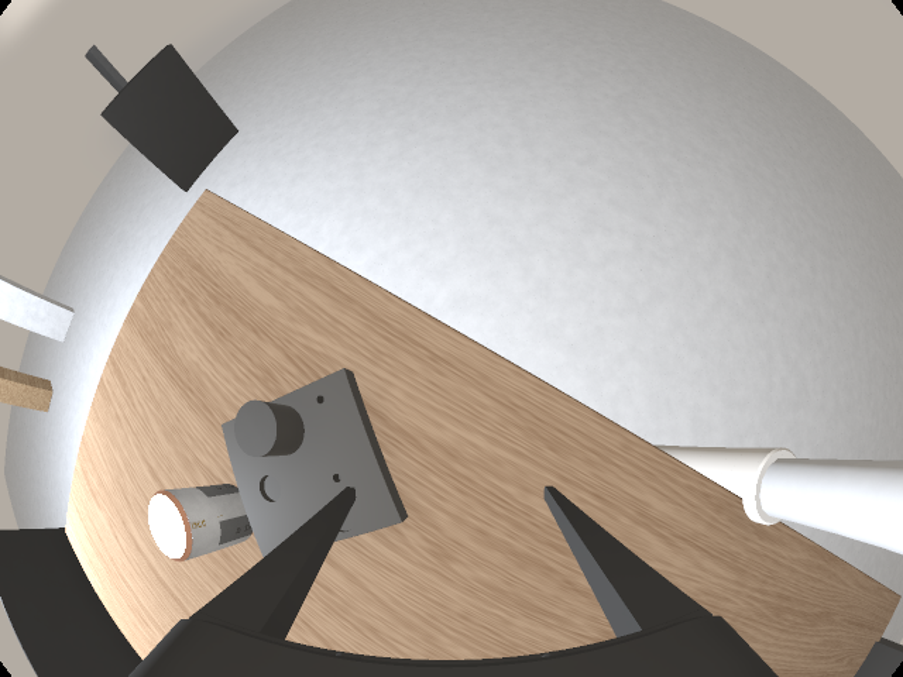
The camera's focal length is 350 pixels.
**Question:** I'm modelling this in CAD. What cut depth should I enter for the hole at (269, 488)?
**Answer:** 9 millimetres

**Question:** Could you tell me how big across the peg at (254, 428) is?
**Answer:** 53 millimetres

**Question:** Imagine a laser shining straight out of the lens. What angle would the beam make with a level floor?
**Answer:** 73°

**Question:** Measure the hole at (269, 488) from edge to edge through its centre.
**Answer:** 29 millimetres

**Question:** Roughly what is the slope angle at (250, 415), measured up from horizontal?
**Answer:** 0°

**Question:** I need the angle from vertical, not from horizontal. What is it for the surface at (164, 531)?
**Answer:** 90°

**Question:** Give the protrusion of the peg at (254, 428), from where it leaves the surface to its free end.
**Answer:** 49 millimetres

